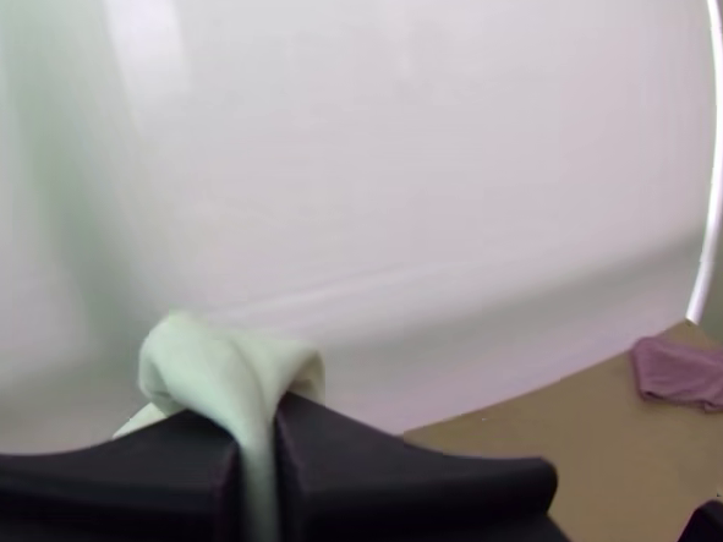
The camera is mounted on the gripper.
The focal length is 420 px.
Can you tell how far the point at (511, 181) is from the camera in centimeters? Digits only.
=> 57.9
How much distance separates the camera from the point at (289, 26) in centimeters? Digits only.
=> 41.6
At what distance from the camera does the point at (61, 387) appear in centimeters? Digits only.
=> 49.0
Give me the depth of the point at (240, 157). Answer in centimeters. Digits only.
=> 45.7
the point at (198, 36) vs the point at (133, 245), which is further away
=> point at (133, 245)
